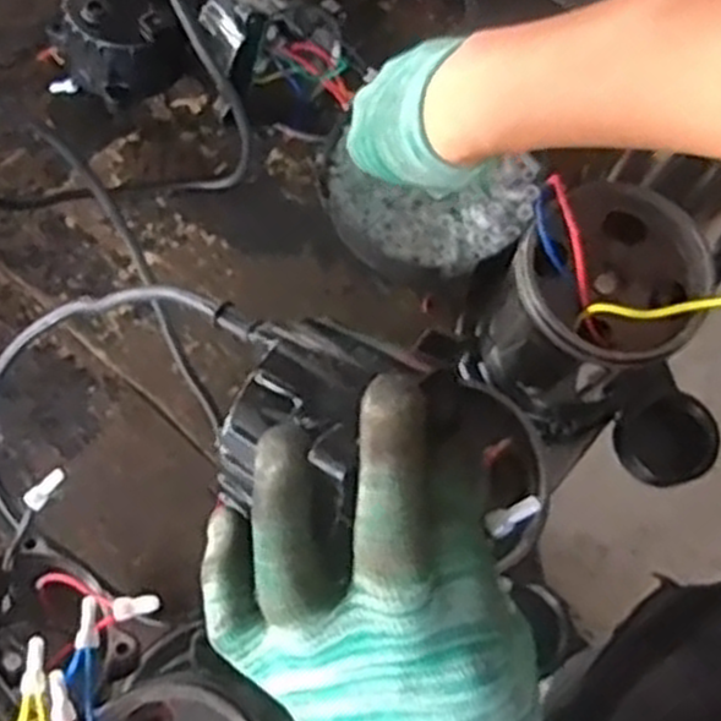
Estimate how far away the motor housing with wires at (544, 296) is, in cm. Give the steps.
Edge pixels: (662, 195), (527, 408)
True size ≈ 14.5 cm
Apparent size = sqrt((662 - 527)^2 + (408 - 195)^2) = 252 px
Focal length ≈ 910 px
Distance = focal length * true size / apparent size = 910 * 14.5 / 252 = 52.4 cm
